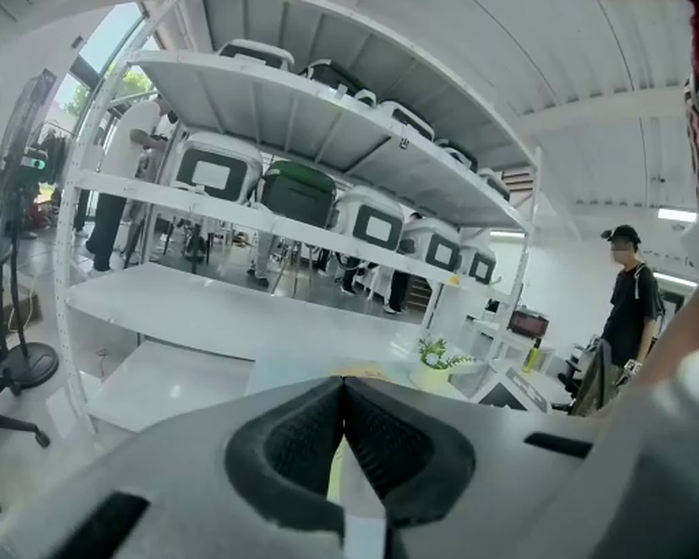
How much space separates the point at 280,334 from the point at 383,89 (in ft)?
4.15

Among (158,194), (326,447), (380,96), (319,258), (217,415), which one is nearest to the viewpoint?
(217,415)

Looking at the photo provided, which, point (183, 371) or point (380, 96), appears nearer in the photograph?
point (183, 371)

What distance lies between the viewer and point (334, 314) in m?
1.16

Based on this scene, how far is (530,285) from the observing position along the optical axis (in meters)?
3.71

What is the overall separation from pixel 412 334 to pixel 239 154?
125.6 cm

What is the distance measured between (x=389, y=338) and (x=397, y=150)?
868 millimetres

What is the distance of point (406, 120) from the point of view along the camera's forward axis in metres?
0.73

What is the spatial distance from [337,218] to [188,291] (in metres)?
0.73

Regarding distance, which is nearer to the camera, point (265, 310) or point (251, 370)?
point (251, 370)

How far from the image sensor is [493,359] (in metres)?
1.05

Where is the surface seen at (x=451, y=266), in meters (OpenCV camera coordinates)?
(0.544, -0.068, 1.031)

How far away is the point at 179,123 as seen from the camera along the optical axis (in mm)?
728

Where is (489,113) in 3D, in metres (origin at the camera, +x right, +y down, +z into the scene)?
(0.687, -0.796, 0.718)

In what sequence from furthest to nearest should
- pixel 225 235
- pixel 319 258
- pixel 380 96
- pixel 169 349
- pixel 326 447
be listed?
pixel 319 258 → pixel 225 235 → pixel 380 96 → pixel 169 349 → pixel 326 447

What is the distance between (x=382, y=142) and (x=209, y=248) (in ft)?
10.17

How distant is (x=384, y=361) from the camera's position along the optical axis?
72.1cm

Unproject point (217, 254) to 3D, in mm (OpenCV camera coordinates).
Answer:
(-2637, -501, 3642)

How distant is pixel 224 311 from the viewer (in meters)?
0.72

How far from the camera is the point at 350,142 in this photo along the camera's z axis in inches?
30.63

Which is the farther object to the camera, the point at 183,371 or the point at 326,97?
the point at 326,97

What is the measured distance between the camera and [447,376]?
2.015ft

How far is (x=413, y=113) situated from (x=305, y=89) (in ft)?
1.77
